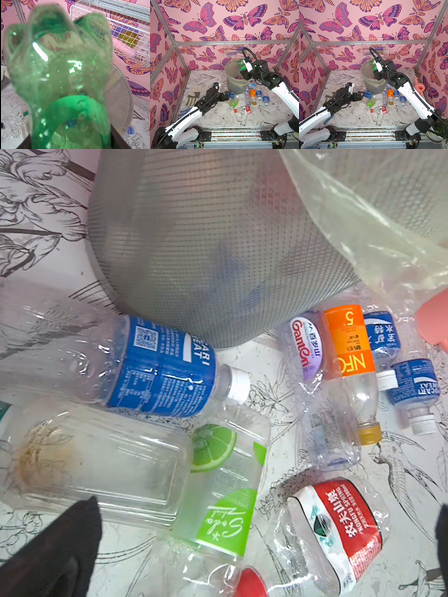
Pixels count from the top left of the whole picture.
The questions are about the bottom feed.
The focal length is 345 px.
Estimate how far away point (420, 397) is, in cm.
44.7
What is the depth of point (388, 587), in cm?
37.3
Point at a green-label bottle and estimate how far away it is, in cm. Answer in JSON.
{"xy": [224, 504], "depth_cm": 24.2}
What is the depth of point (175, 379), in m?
0.251
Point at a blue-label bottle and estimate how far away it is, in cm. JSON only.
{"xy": [156, 366], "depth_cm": 24.5}
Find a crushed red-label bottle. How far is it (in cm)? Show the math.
Pixel: (337, 531)
Edge pixels: (319, 543), (373, 515)
Apparent size = sqrt((373 - 319)^2 + (543 - 515)^2) = 61 px
True size ≈ 5.7 cm
Depth = focal length * true size / apparent size = 345 * 5.7 / 61 = 32.2 cm
